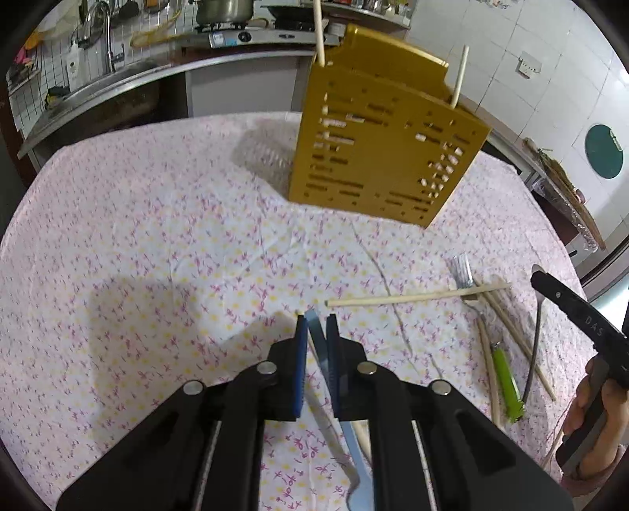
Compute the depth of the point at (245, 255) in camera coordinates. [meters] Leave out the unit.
0.182
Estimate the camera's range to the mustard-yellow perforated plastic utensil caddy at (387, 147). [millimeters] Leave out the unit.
171
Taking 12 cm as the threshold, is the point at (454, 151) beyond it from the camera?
yes
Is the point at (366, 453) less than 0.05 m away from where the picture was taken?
no
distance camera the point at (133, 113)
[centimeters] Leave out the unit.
53.9
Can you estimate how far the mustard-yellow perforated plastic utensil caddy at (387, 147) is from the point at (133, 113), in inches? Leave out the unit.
34.4
